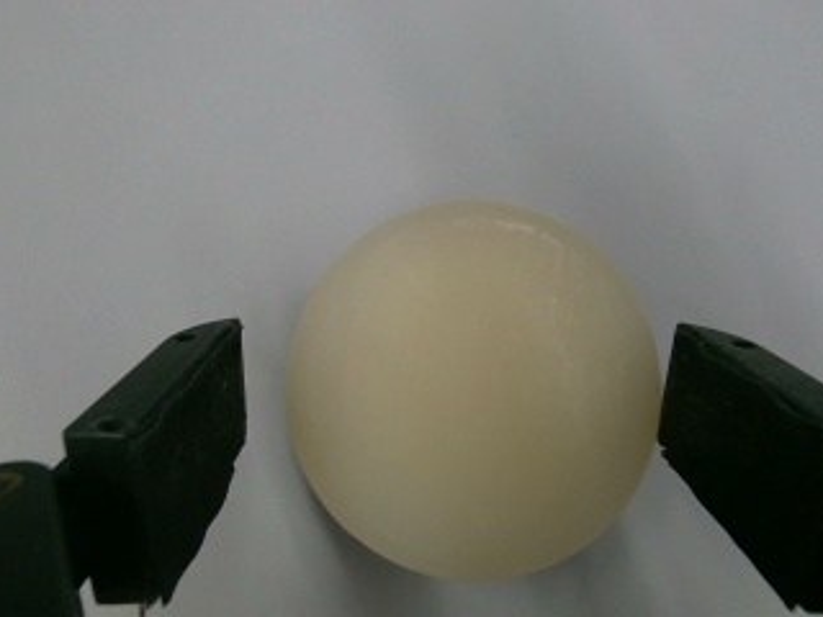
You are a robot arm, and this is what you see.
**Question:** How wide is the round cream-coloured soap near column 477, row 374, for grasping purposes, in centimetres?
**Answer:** 6.2cm

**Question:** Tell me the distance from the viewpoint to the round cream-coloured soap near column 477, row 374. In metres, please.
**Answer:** 0.088m

